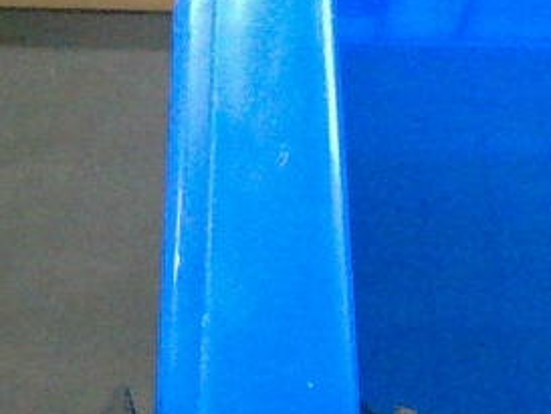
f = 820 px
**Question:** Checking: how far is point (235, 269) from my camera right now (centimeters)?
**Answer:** 8.6cm.

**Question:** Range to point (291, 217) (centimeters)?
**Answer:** 8.9cm.

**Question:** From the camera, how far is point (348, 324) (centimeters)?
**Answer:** 8.2cm.

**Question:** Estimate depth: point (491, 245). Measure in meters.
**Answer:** 0.273m.

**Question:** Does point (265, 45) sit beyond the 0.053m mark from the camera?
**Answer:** Yes.

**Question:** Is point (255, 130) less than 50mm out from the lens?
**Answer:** No.

